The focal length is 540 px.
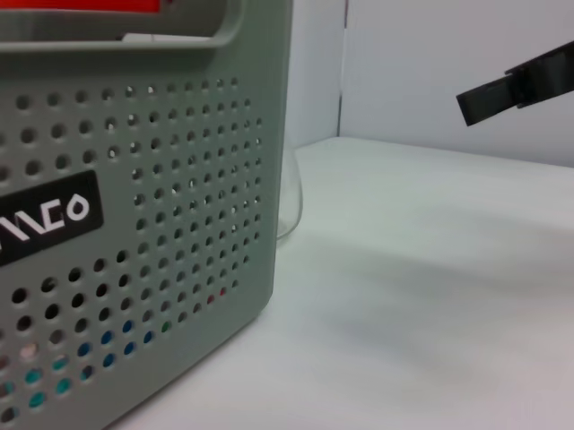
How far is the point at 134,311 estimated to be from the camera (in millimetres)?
223

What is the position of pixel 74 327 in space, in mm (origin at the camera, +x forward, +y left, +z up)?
(201, 75, -40)

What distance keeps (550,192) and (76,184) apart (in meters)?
0.548

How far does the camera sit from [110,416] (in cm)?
22.7

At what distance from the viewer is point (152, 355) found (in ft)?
0.783

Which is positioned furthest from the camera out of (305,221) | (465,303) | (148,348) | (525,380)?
(305,221)

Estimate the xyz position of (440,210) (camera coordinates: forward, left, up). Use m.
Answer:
(0.533, -0.155, 0.008)

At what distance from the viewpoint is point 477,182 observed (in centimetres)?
62.8

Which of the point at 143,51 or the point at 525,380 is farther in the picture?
the point at 525,380

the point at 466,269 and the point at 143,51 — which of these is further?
the point at 466,269

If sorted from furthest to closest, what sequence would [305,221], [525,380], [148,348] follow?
[305,221], [525,380], [148,348]

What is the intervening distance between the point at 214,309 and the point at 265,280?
47 millimetres

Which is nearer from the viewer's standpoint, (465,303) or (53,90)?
(53,90)

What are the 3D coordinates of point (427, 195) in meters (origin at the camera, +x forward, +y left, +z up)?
(0.577, -0.154, 0.024)

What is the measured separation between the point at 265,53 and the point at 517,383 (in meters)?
0.206

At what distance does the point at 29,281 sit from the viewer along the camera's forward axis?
181mm

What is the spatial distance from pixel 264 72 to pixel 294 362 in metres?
0.149

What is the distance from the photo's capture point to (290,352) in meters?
0.296

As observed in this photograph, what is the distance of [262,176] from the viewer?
284mm

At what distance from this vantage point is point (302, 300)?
35.1cm

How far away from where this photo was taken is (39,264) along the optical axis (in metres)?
0.182

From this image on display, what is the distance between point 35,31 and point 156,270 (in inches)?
10.57

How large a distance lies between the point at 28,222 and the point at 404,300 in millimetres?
246
